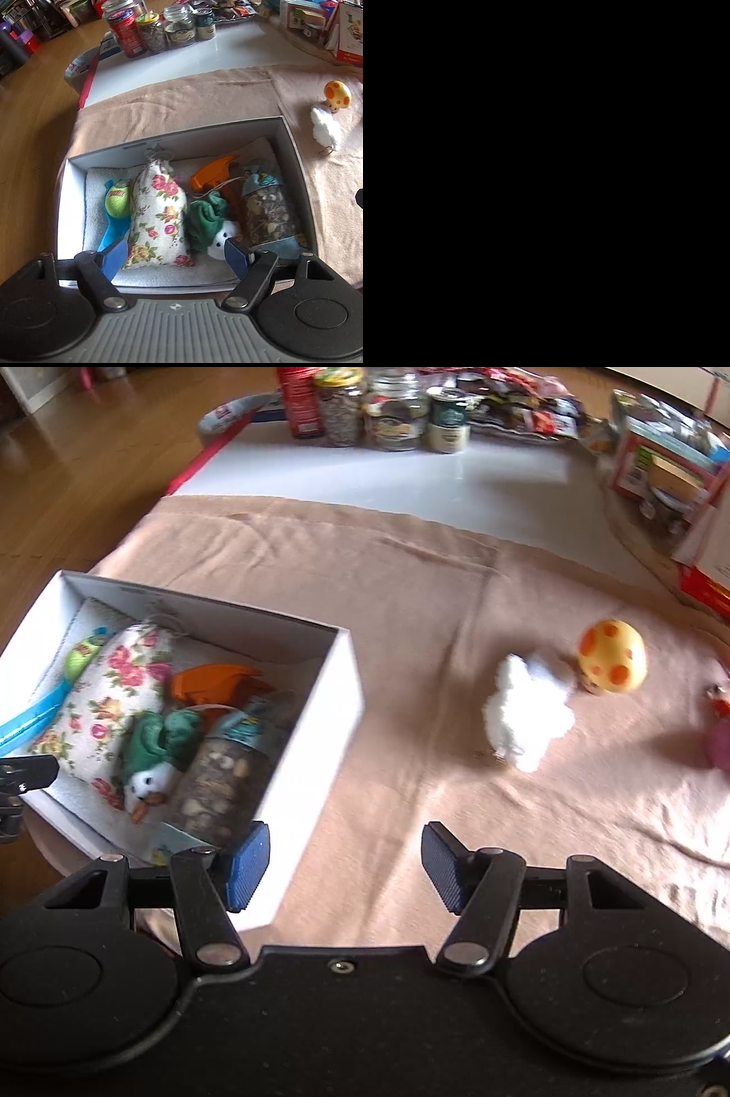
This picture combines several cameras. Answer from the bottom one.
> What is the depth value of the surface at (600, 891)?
about 7.7 centimeters
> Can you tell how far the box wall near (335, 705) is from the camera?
about 25.4 centimeters
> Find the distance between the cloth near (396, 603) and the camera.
about 35.9 centimeters
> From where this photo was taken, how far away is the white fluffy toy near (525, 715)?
about 28.4 centimeters
